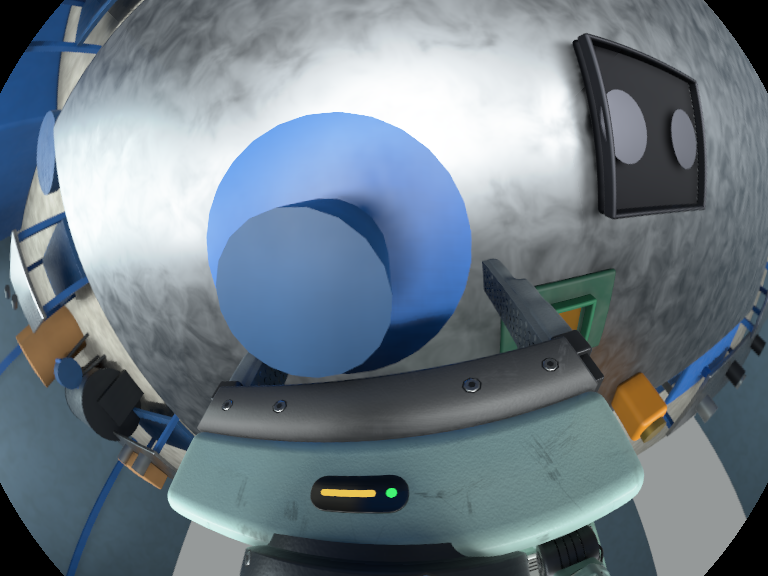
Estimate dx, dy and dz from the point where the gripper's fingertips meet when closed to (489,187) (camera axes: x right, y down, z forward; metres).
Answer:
(0.105, -0.107, 0.087)

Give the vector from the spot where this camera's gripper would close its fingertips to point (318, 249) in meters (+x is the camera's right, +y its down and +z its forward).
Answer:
(-0.017, -0.011, -0.103)

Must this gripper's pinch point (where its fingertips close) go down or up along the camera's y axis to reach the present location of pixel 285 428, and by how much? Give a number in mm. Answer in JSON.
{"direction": "down", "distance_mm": 32}

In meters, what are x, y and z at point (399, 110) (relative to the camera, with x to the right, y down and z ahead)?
(0.015, -0.171, 0.209)

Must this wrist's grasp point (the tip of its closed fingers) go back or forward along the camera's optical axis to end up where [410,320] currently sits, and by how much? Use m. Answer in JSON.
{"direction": "back", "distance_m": 0.057}

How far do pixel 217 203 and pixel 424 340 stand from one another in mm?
95

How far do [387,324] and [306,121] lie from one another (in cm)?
6.8

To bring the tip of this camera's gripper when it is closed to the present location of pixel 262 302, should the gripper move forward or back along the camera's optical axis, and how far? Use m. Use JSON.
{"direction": "back", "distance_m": 0.099}

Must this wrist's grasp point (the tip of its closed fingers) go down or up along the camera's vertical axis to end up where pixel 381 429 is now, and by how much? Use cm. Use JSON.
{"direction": "down", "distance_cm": 2.7}

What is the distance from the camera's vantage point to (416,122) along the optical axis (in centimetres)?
21.4

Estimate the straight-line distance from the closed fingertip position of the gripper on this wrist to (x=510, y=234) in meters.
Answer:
0.185

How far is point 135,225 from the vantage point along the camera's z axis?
0.266 meters

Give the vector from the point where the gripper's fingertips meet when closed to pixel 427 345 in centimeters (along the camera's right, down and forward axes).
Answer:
(5.3, 7.2, 18.1)

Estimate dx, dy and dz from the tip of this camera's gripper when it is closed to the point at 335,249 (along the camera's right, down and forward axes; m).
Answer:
(-0.014, -0.011, -0.103)

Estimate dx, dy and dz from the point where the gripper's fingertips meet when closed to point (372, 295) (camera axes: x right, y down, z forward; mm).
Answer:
(-6, -2, -99)

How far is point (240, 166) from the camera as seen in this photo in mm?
73

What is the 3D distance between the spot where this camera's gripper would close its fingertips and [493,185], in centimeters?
17.7

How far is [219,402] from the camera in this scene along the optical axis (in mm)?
66

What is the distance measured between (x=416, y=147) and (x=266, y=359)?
0.247 feet

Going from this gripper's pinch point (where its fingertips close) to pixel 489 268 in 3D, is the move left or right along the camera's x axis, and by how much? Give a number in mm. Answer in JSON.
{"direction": "right", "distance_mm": 52}
